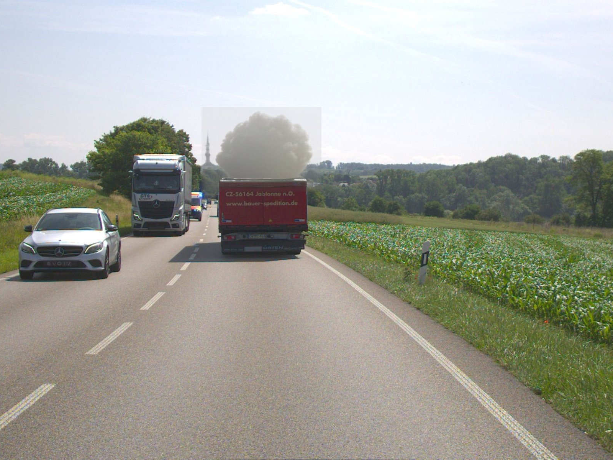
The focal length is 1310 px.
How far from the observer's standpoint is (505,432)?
8.91 m

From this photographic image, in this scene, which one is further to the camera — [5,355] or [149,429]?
[5,355]

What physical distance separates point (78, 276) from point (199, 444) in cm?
1950

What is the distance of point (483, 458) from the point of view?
25.9 ft

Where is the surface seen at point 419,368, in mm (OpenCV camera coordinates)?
(1060, 1291, 12291)

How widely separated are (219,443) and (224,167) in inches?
1120

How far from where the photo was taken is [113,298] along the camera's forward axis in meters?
21.4

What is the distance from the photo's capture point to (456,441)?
8615mm

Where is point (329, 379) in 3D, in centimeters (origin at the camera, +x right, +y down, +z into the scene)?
(20, 131, 1152)

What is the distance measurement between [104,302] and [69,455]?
12.4 m

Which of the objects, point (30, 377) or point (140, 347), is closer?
point (30, 377)

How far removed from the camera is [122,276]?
27389mm

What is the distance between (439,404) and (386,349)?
12.5 feet

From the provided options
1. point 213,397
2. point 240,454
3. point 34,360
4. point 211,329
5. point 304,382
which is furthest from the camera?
point 211,329

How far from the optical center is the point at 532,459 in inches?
315

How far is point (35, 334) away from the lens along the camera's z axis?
1561cm

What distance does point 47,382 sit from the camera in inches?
447

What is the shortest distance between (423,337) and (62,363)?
15.0 ft

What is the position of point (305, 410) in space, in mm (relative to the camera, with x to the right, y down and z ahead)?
(-5, 1336, 9796)

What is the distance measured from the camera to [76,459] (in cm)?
787

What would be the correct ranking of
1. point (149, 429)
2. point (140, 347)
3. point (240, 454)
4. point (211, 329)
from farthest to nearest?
point (211, 329)
point (140, 347)
point (149, 429)
point (240, 454)

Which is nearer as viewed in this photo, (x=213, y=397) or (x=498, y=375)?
(x=213, y=397)

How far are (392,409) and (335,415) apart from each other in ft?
2.00
